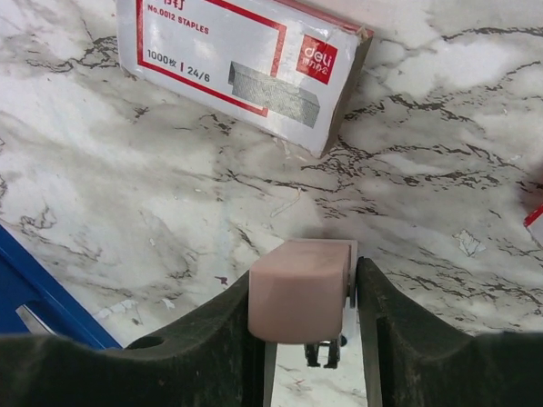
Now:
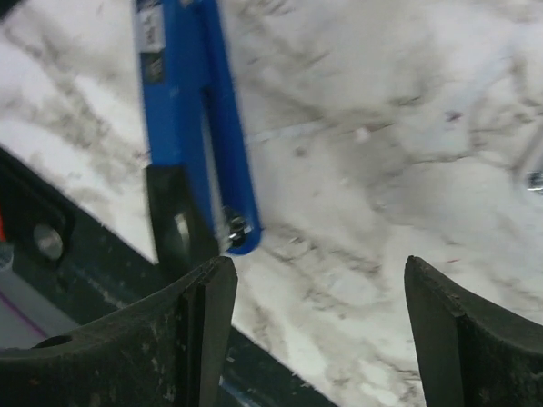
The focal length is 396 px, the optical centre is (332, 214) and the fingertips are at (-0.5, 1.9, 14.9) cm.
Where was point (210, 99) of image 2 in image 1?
[38, 306]
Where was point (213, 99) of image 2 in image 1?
[41, 304]
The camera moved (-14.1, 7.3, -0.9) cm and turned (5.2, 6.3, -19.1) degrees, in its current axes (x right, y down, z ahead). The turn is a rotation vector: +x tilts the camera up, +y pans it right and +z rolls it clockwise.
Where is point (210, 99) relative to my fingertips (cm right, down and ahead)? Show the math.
Match in image 1: (38, 306)
Lens distortion: small
Corrected for the turn = (38, 306) rotated by (-5.2, -6.3, 19.1) degrees = (-63, 233)
Disparity in x = -63 - 210 = -273 px
Pixels from centre = -63 - 332 = -395 px
Depth = (focal length * move right - pixels from centre * move ahead) / disparity = (396 * (-14.1) - (-395) * (-0.9)) / (-273) = (-5583.6 - 355.5) / (-273) = -5939.1 / (-273) = 21.8 cm
Right of the camera = (x - centre x) * depth / focal length = (210 - 332) * 21.8 / 396 = -6.7 cm
Down from the camera = (y - centre y) * depth / focal length = (99 - 214) * 21.8 / 396 = -6.3 cm
Offset = (right, down, depth) - fingertips = (-6.7, -6.3, 21.8) - (-0.5, 1.9, 14.9) = (-6.2, -8.2, 6.9) cm
Would closing now pinch that exact spot? no
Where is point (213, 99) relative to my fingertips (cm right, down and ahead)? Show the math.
Match in image 1: (41, 304)
Lens distortion: small
Corrected for the turn = (41, 304) rotated by (-5.2, -6.3, 19.1) degrees = (-59, 232)
Disparity in x = -59 - 213 = -272 px
Pixels from centre = -59 - 332 = -391 px
Depth = (focal length * move right - pixels from centre * move ahead) / disparity = (396 * (-14.1) - (-391) * (-0.9)) / (-272) = (-5583.6 - 351.9) / (-272) = -5935.5 / (-272) = 21.8 cm
Right of the camera = (x - centre x) * depth / focal length = (213 - 332) * 21.8 / 396 = -6.6 cm
Down from the camera = (y - centre y) * depth / focal length = (99 - 214) * 21.8 / 396 = -6.3 cm
Offset = (right, down, depth) - fingertips = (-6.6, -6.3, 21.8) - (-0.5, 1.9, 14.9) = (-6.1, -8.2, 6.9) cm
Would closing now pinch that exact spot? no
